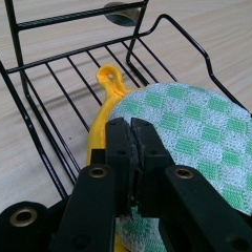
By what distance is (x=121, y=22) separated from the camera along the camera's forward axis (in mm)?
267

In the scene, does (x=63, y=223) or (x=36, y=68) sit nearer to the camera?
(x=63, y=223)

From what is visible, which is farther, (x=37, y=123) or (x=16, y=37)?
(x=37, y=123)

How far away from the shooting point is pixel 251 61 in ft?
0.93

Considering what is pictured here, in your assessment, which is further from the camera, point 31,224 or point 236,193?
point 236,193

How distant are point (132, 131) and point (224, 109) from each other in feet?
0.18

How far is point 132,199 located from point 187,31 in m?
0.26

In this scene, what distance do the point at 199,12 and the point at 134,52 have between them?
0.450 ft

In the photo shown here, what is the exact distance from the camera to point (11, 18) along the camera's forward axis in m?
0.13

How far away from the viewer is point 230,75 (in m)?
0.26

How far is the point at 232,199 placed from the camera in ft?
0.34

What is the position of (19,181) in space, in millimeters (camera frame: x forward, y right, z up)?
(150, -73, -38)

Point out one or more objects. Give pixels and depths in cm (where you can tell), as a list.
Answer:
- green-and-white checked cloth (206, 137): 12.3 cm
- yellow dish (108, 87): 15.8 cm
- black wire rack (38, 134)

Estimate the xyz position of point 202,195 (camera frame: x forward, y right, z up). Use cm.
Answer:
(6.4, 2.1, -1.9)

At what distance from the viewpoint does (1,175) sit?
0.15m

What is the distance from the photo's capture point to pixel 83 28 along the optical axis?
0.806ft

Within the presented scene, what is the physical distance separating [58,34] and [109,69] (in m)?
0.11

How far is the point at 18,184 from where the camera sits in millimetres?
149
